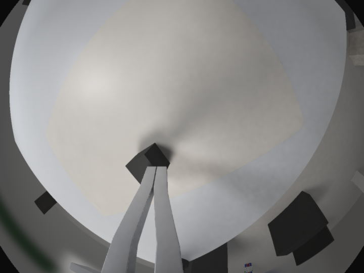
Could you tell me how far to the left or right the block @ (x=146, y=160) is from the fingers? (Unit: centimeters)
1.1 centimeters left, more or less.
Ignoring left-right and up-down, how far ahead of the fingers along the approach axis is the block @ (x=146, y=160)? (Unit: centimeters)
It's 0.6 centimeters.
